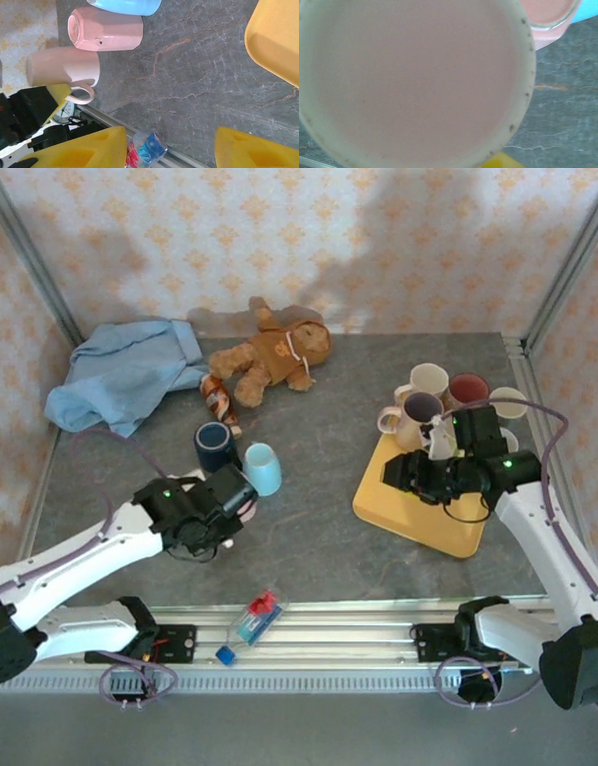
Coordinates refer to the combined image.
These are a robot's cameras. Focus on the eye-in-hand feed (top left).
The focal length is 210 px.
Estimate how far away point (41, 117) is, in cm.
29.1
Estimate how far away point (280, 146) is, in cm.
7.1
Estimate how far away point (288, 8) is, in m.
0.21
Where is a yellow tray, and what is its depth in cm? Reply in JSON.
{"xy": [296, 27], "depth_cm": 21.2}
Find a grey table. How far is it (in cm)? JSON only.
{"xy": [200, 49], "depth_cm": 30.3}
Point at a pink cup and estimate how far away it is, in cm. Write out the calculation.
Pixel: (107, 30)
Edges: (67, 26), (142, 34)
Apparent size = √((142 − 67)² + (34 − 26)²) = 75 px
Physical size ≈ 12.7 cm
Distance = focal length × physical size / apparent size = 210 × 12.7 / 75 = 35.6 cm
